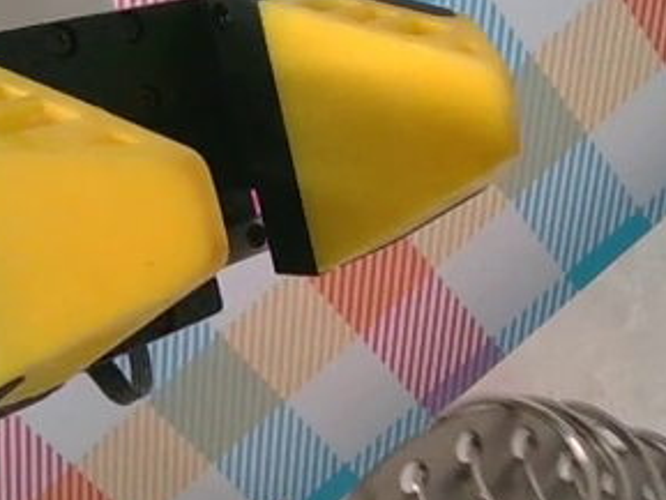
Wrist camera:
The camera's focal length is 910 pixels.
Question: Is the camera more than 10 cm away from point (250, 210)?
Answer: yes

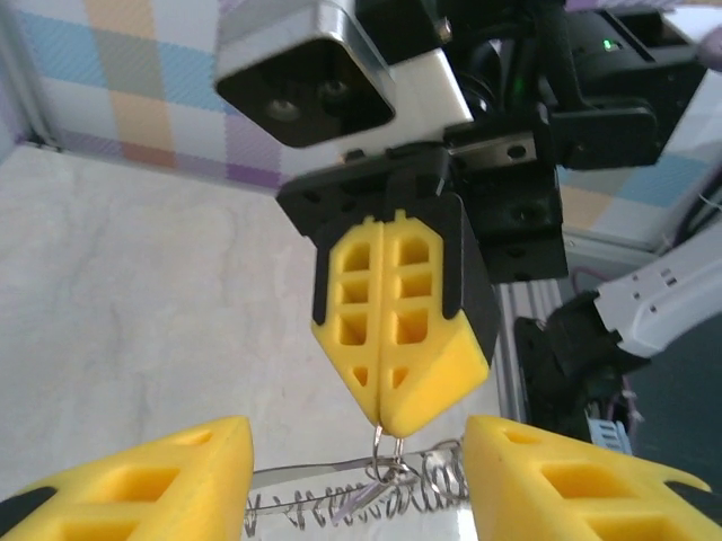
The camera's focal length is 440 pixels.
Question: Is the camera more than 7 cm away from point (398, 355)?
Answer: yes

